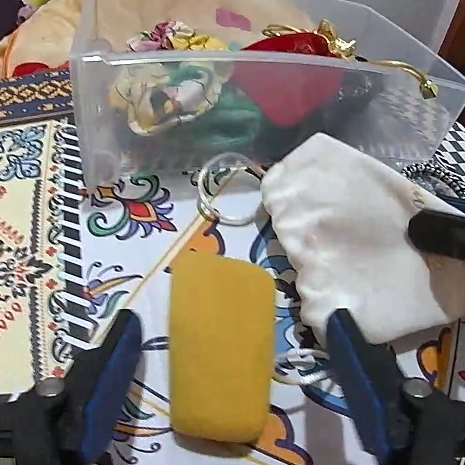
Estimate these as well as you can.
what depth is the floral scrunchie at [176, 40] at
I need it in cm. roughly 19.9 centimeters
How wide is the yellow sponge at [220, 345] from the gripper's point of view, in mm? roughly 34 millimeters
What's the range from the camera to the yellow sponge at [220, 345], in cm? roughly 11.1 centimeters
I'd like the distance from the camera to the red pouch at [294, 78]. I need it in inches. roughly 6.5 inches
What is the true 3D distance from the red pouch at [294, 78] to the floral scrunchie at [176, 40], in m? roughly 0.083 meters
